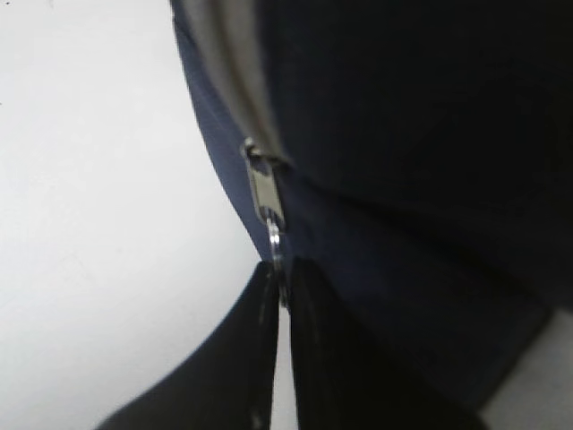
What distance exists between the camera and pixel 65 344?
0.573 feet

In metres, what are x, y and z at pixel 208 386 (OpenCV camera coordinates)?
(-0.012, 0.028, 0.065)

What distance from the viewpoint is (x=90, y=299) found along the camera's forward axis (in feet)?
0.607

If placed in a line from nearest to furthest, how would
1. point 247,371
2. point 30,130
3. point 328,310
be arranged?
point 247,371, point 328,310, point 30,130

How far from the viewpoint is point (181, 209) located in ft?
0.684

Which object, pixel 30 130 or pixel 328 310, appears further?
pixel 30 130

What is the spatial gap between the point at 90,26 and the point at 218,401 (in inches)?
12.15

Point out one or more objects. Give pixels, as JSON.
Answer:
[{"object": "slider", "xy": [266, 192]}]

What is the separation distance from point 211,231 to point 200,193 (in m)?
0.024

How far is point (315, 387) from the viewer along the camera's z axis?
0.216 feet

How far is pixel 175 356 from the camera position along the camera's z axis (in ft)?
0.552

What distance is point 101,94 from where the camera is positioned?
0.261 meters

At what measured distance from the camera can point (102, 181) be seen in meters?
0.222

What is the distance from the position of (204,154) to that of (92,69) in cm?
10.8

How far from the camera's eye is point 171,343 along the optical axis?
0.171 metres

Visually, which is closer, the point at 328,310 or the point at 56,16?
the point at 328,310

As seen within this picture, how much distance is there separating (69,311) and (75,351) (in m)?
0.018

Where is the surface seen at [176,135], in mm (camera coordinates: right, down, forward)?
(-60, -34, 237)
